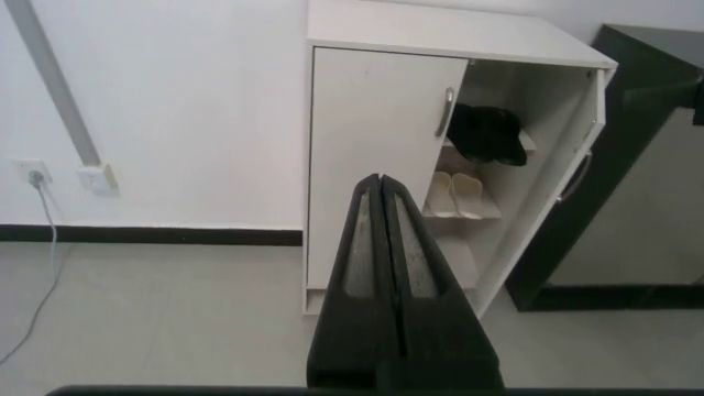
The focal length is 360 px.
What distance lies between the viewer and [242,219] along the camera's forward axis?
1111 millimetres

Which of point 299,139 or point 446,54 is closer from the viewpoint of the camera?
point 446,54

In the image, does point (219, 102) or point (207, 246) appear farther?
point (207, 246)

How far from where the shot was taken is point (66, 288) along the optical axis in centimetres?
101.2

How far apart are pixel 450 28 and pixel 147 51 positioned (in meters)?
0.627

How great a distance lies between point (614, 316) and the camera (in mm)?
1124

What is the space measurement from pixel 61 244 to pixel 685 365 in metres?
1.900

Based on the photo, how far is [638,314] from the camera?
1140mm

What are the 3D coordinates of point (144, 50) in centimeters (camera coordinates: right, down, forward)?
(-43.9, -32.4, 77.0)

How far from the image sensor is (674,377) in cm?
101.3

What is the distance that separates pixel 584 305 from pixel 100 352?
137.0 centimetres

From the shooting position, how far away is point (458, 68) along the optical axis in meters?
0.559

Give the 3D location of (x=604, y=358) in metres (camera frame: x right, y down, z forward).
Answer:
(0.734, 0.453, 1.029)

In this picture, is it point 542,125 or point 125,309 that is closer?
point 542,125

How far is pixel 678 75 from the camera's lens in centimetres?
63.9

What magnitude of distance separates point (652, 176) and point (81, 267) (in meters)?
1.488

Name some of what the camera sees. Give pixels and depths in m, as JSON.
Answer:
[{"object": "cabinet", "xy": [381, 122], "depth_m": 0.608}]

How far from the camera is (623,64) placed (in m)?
0.748
